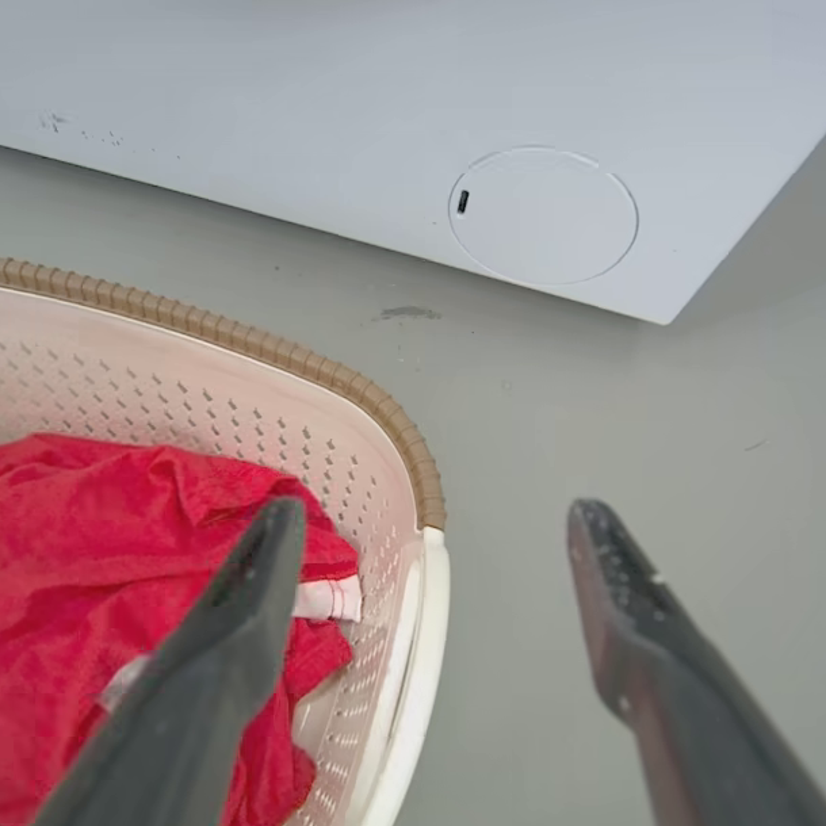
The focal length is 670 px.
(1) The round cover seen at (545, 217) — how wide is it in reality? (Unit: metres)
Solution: Roughly 0.118 metres
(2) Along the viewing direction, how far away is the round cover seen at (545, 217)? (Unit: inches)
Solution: Roughly 16.2 inches
